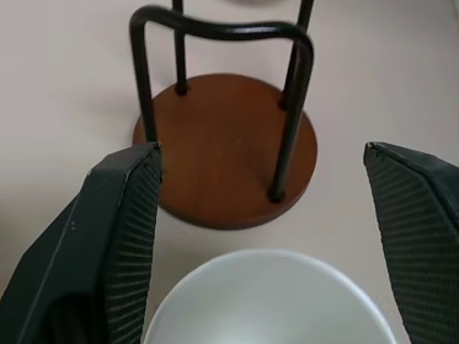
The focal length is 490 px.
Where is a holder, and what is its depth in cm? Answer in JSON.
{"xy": [224, 122], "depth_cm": 27.8}
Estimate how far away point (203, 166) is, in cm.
26.0
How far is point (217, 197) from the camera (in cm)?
25.0
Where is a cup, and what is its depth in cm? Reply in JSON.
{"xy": [265, 331], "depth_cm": 19.4}
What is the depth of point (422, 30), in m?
0.347
